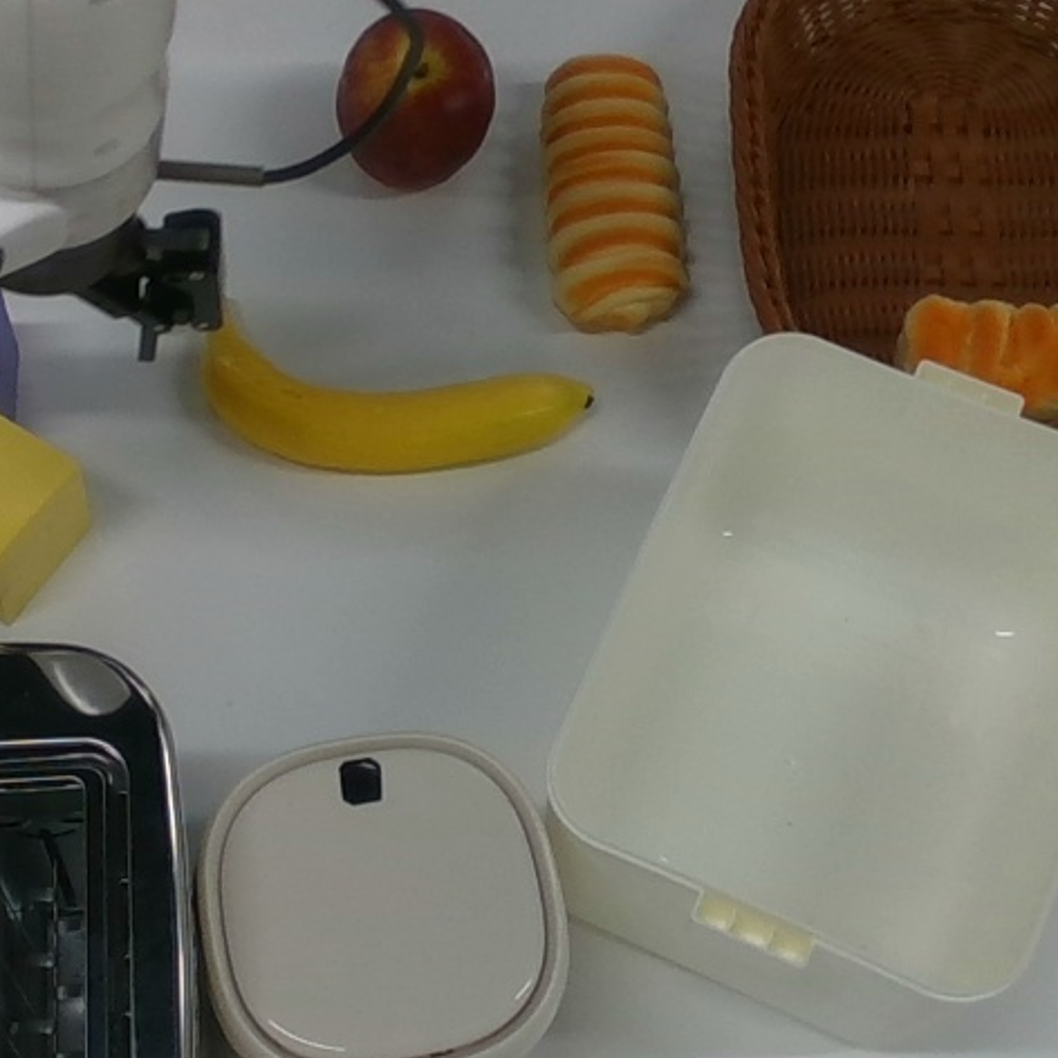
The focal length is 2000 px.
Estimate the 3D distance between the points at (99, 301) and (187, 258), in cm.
4.3
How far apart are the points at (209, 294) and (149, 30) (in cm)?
21.6
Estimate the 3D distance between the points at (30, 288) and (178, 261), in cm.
7.2
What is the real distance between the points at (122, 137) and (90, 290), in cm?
14.7
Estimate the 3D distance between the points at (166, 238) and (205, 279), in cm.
2.1
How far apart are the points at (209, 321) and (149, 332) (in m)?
0.033
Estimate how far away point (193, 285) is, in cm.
79.0
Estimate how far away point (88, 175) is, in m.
0.649
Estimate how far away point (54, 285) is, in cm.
73.7
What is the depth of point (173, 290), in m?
0.825
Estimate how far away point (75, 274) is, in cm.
73.2
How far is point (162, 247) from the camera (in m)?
0.776
